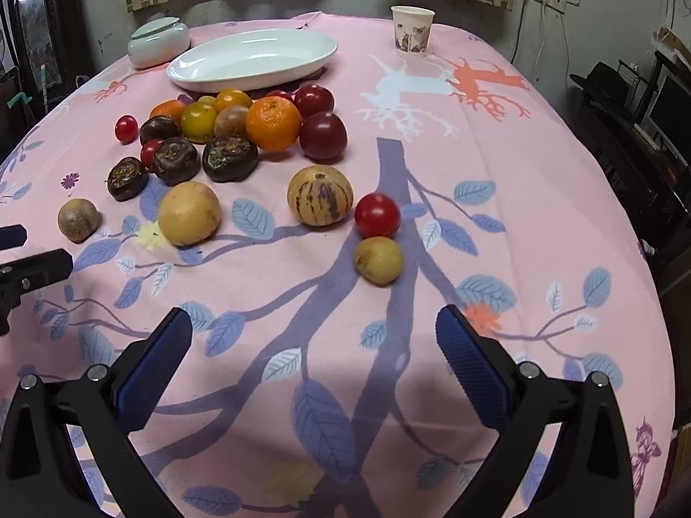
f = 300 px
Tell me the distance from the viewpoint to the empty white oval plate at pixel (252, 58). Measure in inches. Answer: approx. 16.5 inches
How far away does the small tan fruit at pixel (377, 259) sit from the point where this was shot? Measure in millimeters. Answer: approx. 158 millimeters
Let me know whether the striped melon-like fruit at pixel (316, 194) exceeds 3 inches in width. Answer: no
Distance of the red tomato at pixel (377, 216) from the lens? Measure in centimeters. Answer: approx. 17.8 centimeters
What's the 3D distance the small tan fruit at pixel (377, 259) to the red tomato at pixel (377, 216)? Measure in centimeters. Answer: approx. 3.2 centimeters
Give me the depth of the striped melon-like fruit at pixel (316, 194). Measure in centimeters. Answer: approx. 17.6 centimeters
